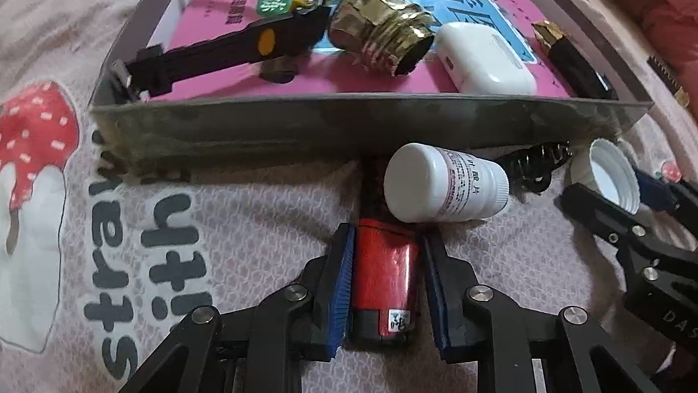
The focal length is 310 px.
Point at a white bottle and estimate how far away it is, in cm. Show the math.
Pixel: (442, 184)
Opposite edges: (446, 149), (446, 222)
Size in pixels = 222 − 149 = 73 px
Real size ≈ 2.4 cm
Depth = focal length × real size / size in pixels = 310 × 2.4 / 73 = 10.2 cm
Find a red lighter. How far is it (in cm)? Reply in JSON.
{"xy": [382, 282], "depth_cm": 9.6}
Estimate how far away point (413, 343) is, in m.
0.09
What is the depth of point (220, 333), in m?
0.06
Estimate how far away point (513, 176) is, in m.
0.14
